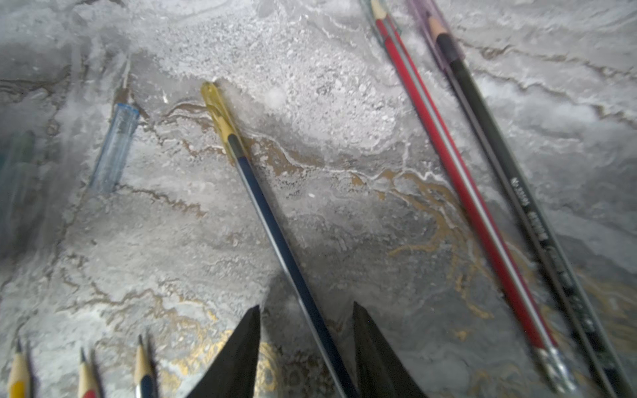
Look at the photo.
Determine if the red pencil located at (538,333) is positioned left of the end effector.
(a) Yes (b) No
b
